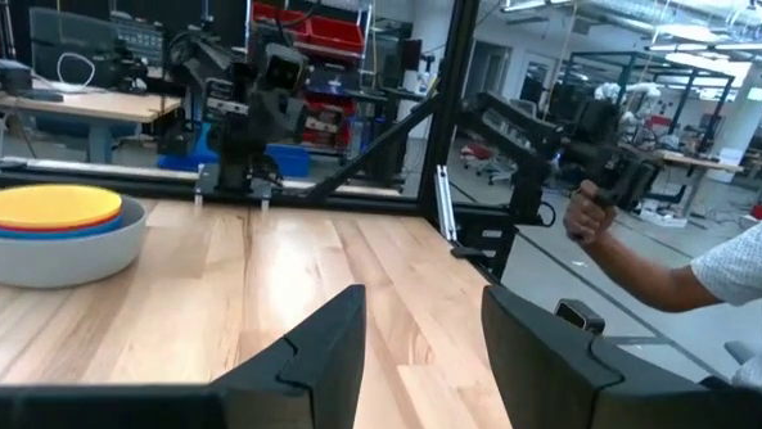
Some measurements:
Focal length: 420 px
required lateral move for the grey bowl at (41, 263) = left
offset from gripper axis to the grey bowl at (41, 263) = left by 13.5 inches and down by 4.1 inches
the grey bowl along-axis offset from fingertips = 10.3 inches
